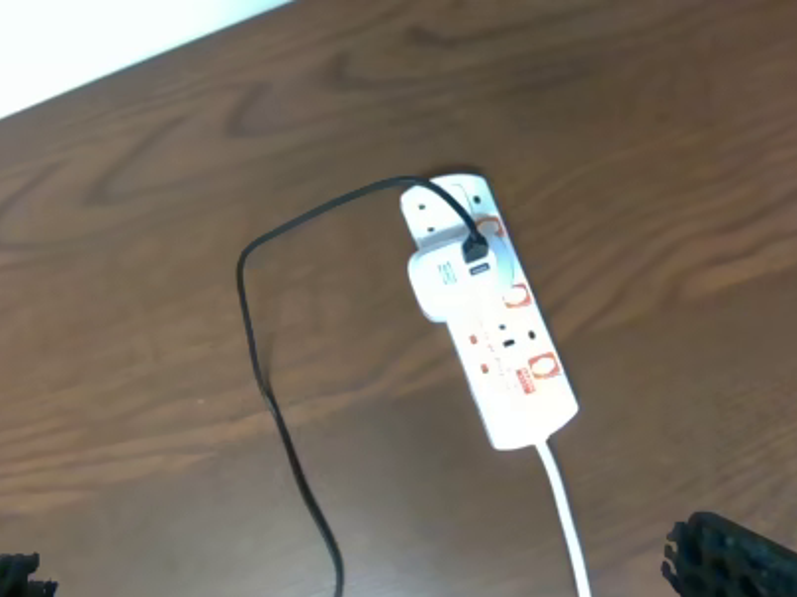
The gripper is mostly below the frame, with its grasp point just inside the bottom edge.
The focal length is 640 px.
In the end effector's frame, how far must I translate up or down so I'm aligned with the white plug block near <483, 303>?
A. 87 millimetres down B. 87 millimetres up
A
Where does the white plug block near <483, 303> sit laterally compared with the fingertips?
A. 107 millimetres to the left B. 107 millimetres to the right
B
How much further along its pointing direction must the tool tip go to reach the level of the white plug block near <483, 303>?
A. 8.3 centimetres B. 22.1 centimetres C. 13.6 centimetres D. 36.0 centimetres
D
